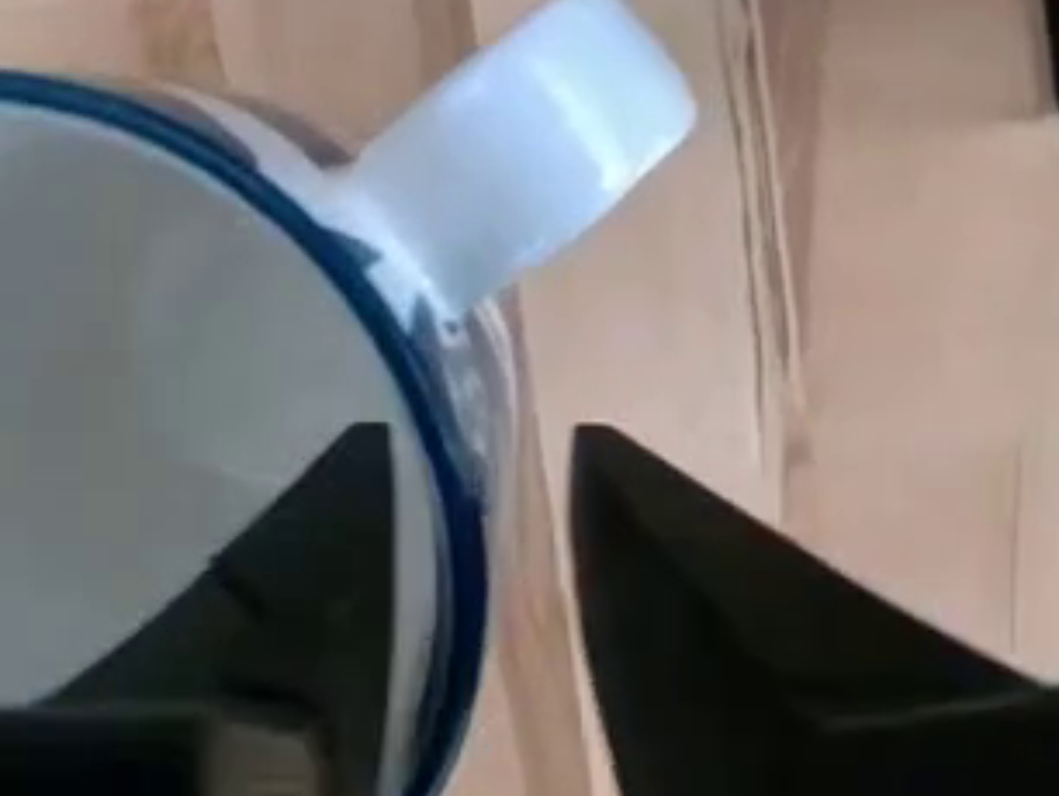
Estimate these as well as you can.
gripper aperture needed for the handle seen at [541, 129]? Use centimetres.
1.7
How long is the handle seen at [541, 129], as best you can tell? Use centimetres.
2.8
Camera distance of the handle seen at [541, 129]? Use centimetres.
9.1
